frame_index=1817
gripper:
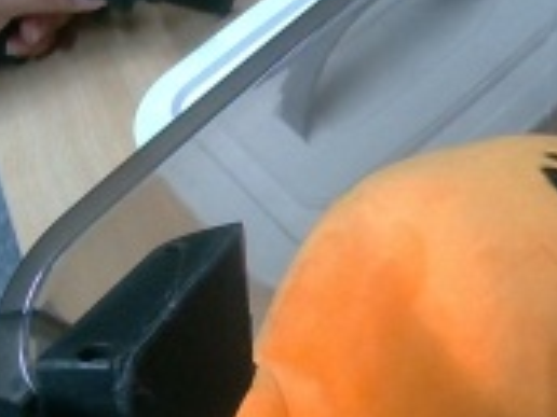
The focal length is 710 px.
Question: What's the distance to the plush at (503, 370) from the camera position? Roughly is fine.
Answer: roughly 13 cm

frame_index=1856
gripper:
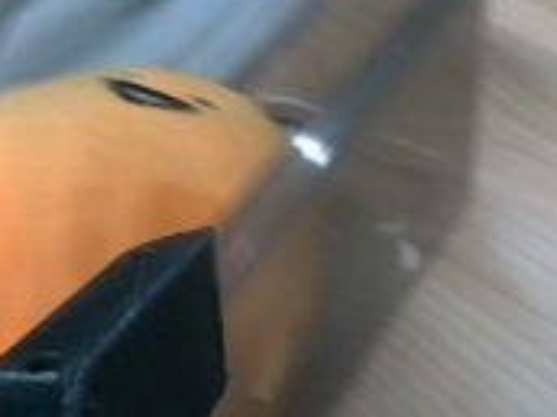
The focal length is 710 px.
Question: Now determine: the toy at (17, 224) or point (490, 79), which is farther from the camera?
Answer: point (490, 79)

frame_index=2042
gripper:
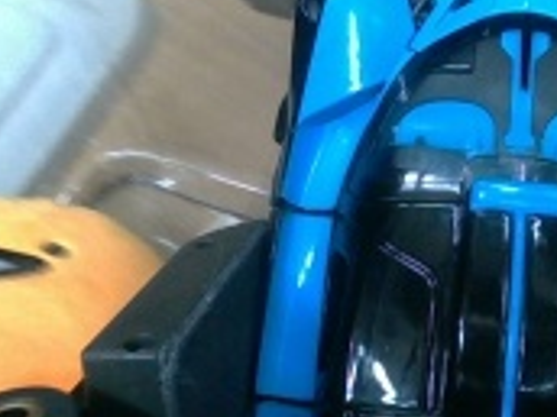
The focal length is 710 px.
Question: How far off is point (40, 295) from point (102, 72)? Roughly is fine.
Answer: roughly 19 cm

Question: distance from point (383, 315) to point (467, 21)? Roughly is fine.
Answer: roughly 4 cm

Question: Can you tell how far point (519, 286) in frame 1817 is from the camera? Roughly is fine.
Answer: roughly 14 cm

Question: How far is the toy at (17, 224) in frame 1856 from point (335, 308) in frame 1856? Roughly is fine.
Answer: roughly 13 cm

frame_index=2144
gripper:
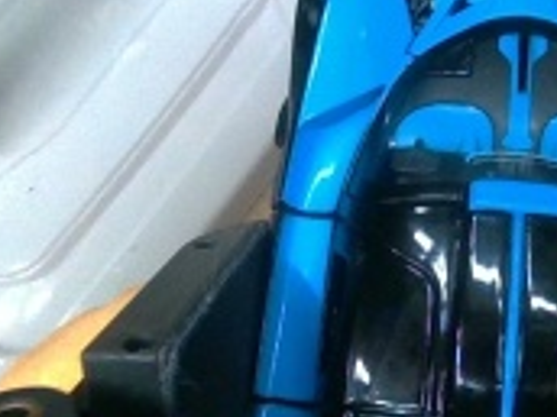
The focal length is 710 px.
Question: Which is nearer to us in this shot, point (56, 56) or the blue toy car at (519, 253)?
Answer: the blue toy car at (519, 253)

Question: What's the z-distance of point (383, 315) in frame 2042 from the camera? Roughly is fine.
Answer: roughly 8 cm

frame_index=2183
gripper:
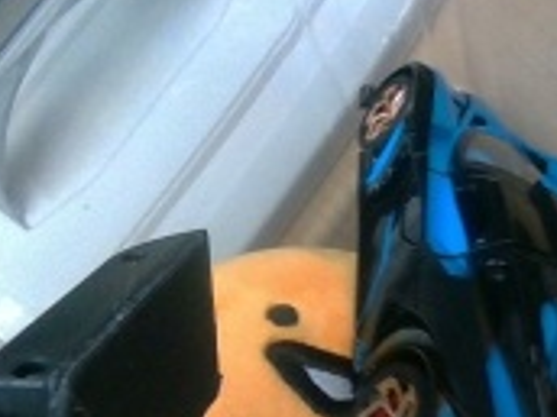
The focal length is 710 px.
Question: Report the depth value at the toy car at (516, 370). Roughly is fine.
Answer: roughly 11 cm

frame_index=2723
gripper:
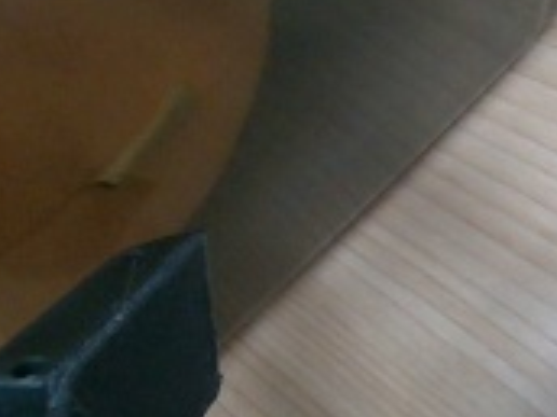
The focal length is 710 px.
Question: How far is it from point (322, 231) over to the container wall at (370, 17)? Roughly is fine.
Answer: roughly 5 cm

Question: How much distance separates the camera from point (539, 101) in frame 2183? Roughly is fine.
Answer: roughly 23 cm

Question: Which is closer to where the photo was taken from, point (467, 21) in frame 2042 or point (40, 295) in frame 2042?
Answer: point (467, 21) in frame 2042

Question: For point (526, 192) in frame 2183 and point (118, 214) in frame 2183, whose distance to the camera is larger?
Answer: point (118, 214) in frame 2183

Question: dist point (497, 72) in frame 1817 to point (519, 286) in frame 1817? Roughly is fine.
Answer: roughly 21 cm

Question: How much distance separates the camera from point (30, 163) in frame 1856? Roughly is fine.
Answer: roughly 18 cm

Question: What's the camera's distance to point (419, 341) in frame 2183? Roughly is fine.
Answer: roughly 11 cm

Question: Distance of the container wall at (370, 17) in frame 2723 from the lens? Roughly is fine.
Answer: roughly 13 cm

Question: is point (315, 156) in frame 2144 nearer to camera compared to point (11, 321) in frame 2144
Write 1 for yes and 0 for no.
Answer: 1

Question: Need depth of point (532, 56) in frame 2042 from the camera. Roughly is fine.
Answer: roughly 9 cm

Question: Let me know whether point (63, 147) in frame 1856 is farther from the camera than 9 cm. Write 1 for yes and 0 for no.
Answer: 1

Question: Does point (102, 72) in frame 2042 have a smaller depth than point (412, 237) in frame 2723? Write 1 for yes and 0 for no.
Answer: 0

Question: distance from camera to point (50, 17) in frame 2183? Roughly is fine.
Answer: roughly 30 cm

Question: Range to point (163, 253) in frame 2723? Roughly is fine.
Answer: roughly 9 cm

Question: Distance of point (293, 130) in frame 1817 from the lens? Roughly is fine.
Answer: roughly 35 cm

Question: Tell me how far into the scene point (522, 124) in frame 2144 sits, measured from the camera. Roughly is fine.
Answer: roughly 9 cm

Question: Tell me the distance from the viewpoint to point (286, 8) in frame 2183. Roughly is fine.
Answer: roughly 27 cm

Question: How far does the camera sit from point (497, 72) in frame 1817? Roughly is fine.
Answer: roughly 32 cm

